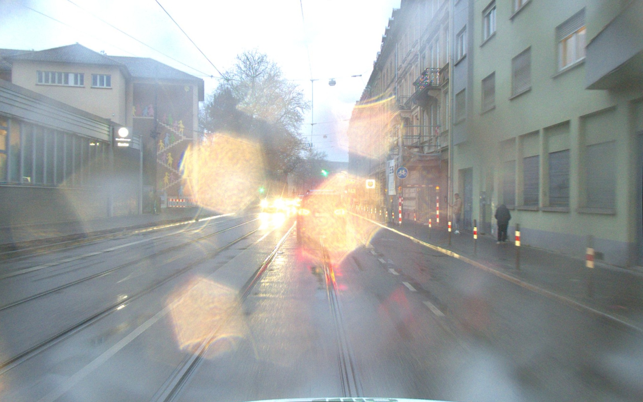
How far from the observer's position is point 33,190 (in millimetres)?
25044

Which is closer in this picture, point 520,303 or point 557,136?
point 520,303

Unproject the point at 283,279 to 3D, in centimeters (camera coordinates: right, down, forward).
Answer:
(-82, 147, 1021)

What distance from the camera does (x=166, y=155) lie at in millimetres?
60907

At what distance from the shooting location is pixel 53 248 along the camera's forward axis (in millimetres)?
16070

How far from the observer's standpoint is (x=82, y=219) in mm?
30148

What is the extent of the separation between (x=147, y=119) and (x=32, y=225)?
37.3m

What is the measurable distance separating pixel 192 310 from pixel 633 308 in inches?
248

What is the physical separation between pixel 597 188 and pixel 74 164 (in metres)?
27.9

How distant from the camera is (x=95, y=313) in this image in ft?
23.1

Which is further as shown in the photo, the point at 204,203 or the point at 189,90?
the point at 204,203

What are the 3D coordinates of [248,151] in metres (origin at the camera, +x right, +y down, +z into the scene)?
(-8.75, -4.97, 60.81)

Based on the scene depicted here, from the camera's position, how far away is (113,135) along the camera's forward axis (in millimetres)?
34315

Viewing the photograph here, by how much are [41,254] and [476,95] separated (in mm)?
17930

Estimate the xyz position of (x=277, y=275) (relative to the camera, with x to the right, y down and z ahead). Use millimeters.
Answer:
(-983, 1483, 10818)

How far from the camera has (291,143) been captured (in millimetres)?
44699

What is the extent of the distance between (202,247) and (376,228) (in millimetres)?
12801

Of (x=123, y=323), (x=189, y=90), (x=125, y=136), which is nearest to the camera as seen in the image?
(x=123, y=323)

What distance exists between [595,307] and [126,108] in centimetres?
5898

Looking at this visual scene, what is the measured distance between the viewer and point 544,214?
16617 millimetres

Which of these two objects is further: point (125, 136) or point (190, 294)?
point (125, 136)

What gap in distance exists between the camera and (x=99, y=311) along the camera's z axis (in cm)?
704

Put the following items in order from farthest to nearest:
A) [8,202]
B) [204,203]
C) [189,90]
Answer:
1. [204,203]
2. [189,90]
3. [8,202]
